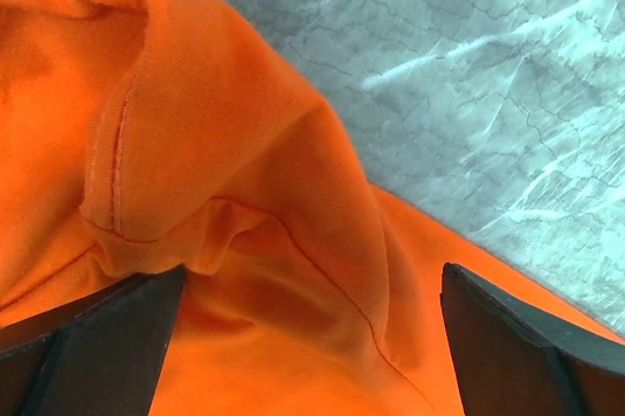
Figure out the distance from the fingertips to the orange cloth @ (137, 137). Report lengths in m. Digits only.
0.068

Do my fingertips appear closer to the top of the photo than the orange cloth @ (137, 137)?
no

